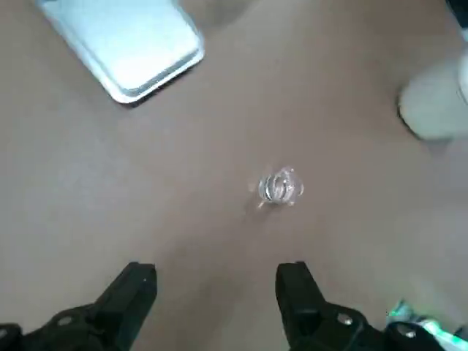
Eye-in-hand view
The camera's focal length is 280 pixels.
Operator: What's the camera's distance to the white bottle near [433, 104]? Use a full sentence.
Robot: The distance from the camera to the white bottle near [433, 104] is 19.8 inches.
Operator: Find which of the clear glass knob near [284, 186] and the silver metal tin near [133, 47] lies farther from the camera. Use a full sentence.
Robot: Of the two, the clear glass knob near [284, 186] and the silver metal tin near [133, 47], the farther is the clear glass knob.
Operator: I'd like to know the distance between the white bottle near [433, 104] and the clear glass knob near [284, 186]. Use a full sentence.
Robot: The estimated distance from the clear glass knob near [284, 186] to the white bottle near [433, 104] is 12.4 inches.
